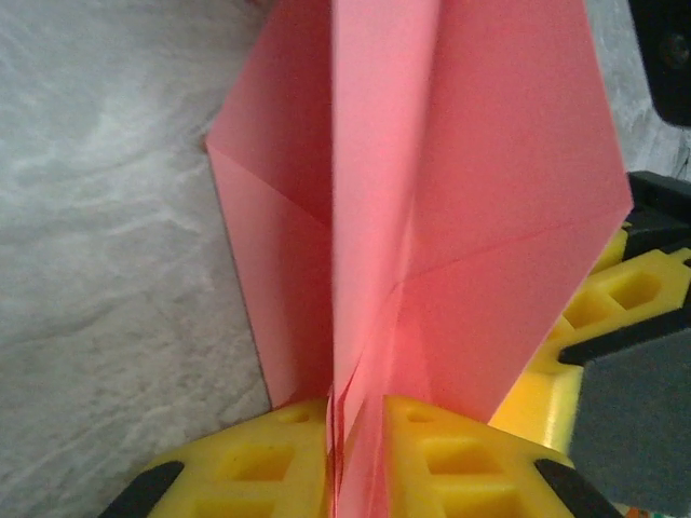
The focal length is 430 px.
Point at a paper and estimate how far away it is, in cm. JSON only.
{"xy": [439, 126], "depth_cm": 7.7}
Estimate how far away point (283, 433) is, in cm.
7.3
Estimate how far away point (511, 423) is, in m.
0.090
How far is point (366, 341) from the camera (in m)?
0.082
